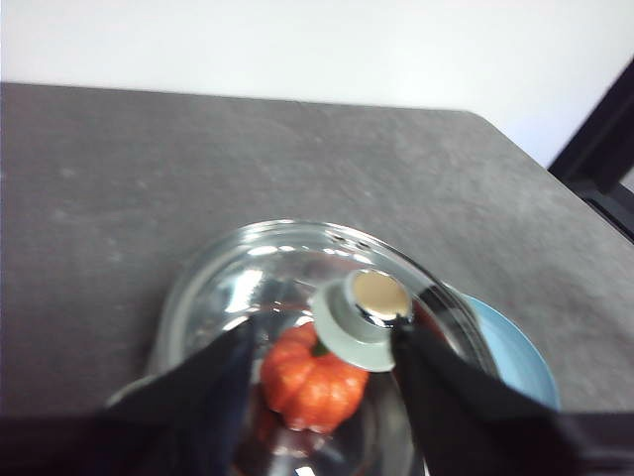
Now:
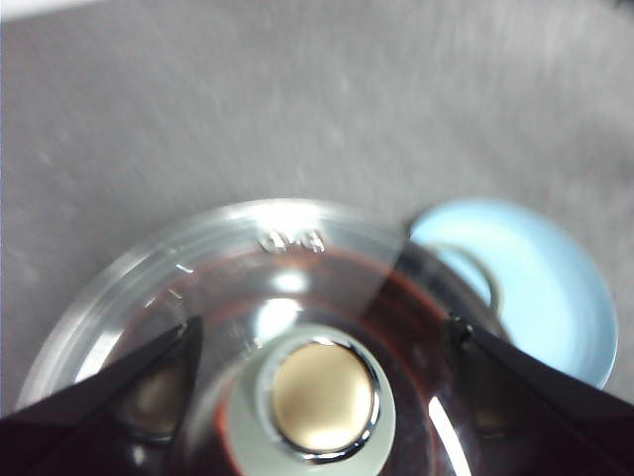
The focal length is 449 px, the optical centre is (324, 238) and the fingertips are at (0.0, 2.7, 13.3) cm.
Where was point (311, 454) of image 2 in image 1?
[371, 316]
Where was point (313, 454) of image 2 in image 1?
[372, 320]
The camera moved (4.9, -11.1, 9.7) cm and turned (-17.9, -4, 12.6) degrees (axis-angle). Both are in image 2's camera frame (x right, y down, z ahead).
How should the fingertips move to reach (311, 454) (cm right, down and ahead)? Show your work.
In image 1: (371, 316)
Lens distortion: small
Without the rotation = (371, 316) rotated by (17.9, 4, -12.6) degrees = (403, 160)
Parallax in y = 160 - 454 = -294 px
Pixels from centre = 160 - 238 = -78 px
Depth = (focal length * move down - pixels from centre * move ahead) / parallax = (449 * (-11.1) - (-78) * 9.7) / (-294) = (-4983.9 - (-756.6)) / (-294) = -4227.3 / (-294) = 14.4 cm
Right of the camera = (x - centre x) * depth / focal length = (311 - 324) * 14.4 / 449 = -0.4 cm
Down from the camera = (y - centre y) * depth / focal length = (454 - 238) * 14.4 / 449 = 6.9 cm
From the fingertips = (right, down, depth) - fingertips = (-0.4, 6.9, 14.4) - (0.0, 2.7, 13.3) = (-0.4, 4.2, 1.1) cm
Between the fingers? no
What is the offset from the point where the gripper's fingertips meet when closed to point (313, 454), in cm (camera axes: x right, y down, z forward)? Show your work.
In image 1: (372, 320)
Lens distortion: small
Without the rotation = (372, 320) rotated by (17.9, 4, -12.6) degrees = (405, 164)
Parallax in y = 164 - 454 = -290 px
Pixels from centre = 164 - 238 = -74 px
Depth = (focal length * move down - pixels from centre * move ahead) / parallax = (449 * (-11.1) - (-74) * 9.7) / (-290) = (-4983.9 - (-717.8)) / (-290) = -4266.1 / (-290) = 14.7 cm
Right of the camera = (x - centre x) * depth / focal length = (313 - 324) * 14.7 / 449 = -0.4 cm
Down from the camera = (y - centre y) * depth / focal length = (454 - 238) * 14.7 / 449 = 7.1 cm
From the fingertips = (right, down, depth) - fingertips = (-0.4, 7.1, 14.7) - (0.0, 2.7, 13.3) = (-0.4, 4.4, 1.4) cm
Between the fingers? no
